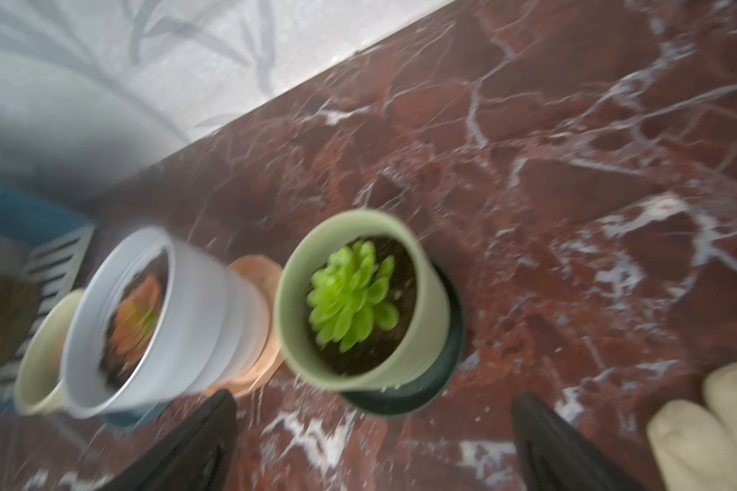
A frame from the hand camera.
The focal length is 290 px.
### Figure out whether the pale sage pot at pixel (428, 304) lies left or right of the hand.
Right, no doubt.

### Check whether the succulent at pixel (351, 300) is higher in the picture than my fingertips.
Yes.

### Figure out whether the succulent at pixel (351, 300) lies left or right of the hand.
Left, no doubt.

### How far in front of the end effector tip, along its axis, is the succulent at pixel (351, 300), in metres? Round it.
Estimated 0.08 m.

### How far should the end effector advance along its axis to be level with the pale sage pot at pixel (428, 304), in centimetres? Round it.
About 6 cm along the axis.

